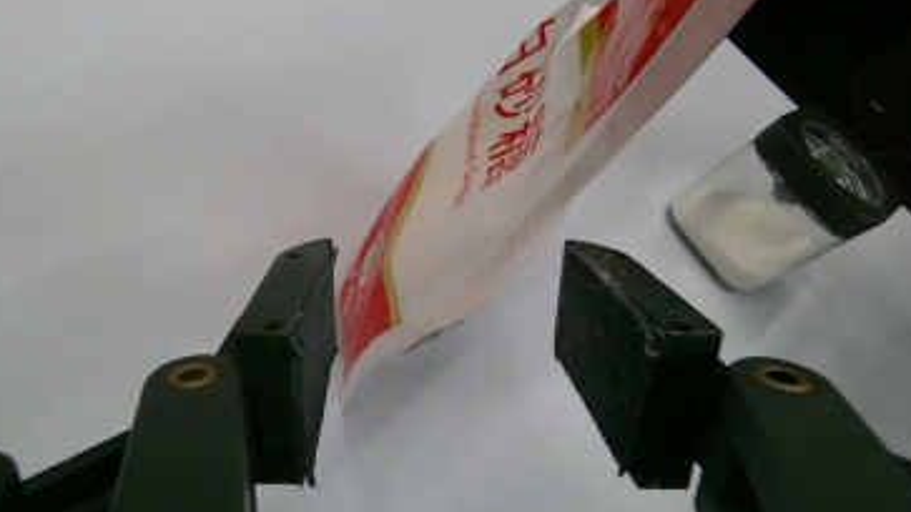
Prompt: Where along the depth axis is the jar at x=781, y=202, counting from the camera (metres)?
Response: approx. 0.289 m

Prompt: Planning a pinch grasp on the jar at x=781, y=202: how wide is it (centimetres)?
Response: approx. 6.8 cm

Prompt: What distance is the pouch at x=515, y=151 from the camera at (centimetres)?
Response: approx. 14.4 cm

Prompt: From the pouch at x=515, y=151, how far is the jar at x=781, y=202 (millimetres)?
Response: approx. 228 mm

